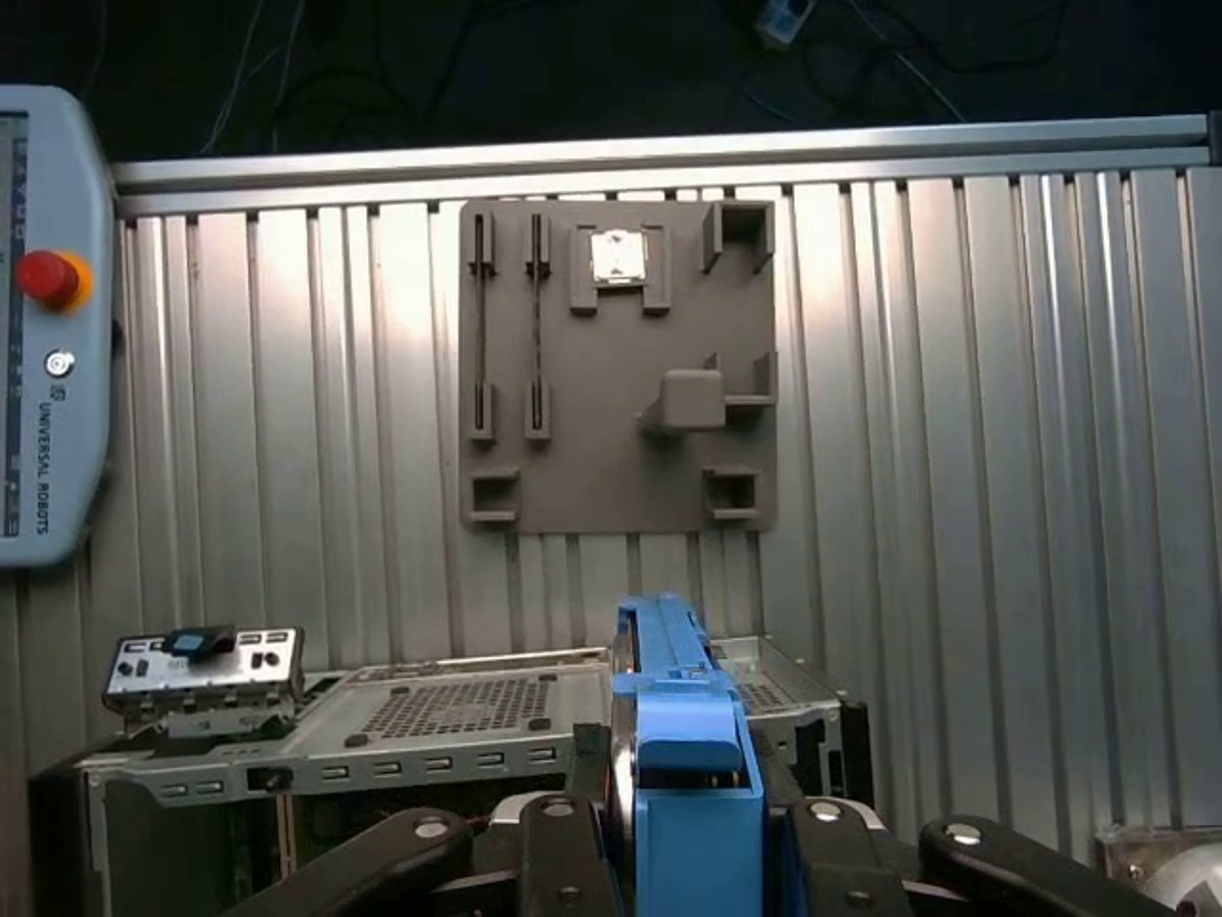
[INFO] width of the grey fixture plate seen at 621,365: 20.3 cm
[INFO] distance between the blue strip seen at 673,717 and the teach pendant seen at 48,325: 49.9 cm
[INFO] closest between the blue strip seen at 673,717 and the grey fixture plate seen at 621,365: the blue strip
